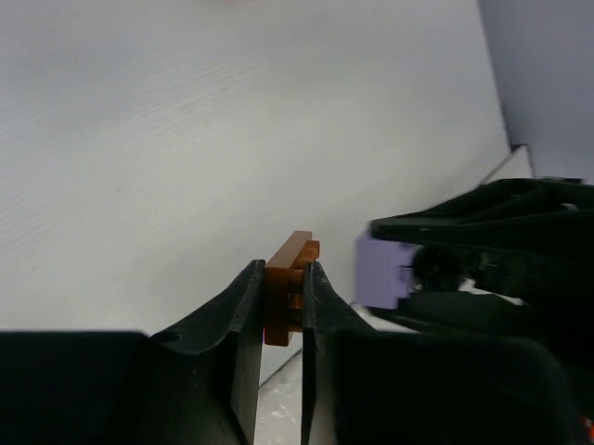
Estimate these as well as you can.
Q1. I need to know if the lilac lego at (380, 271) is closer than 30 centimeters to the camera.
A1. Yes

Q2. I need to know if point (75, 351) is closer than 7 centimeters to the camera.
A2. Yes

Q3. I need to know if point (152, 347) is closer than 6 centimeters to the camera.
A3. Yes

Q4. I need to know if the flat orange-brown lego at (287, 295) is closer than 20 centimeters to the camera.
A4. Yes

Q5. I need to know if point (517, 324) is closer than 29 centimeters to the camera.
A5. Yes

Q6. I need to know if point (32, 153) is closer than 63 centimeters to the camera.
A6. Yes

